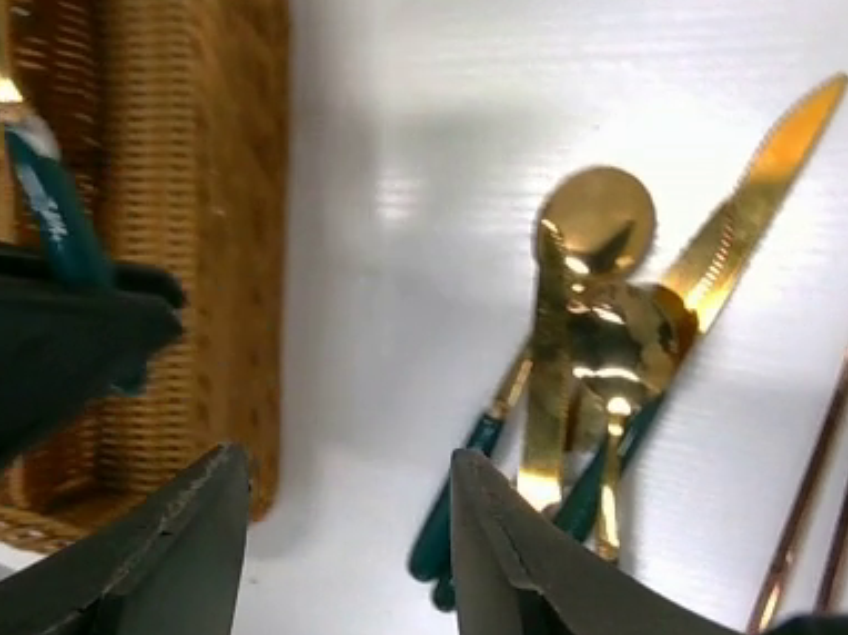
Operator: Give the lateral move that would center the gripper on the gold knife at x=760, y=196. Use cm. A rough figure will do.
Robot: 13 cm to the right.
Operator: Give the lateral move that would center the gripper on the spoon at x=596, y=240. Use cm. A rough figure will do.
Robot: 8 cm to the right.
Operator: What's the approach distance from the fingertips to the spoon at x=596, y=240 (cm)? A rough figure will do.
Robot: Roughly 16 cm.
Operator: Along the approach vector, what's the offset from the TCP to the gold knife at x=760, y=196 (cm)? A rough figure will do.
Robot: Roughly 15 cm.
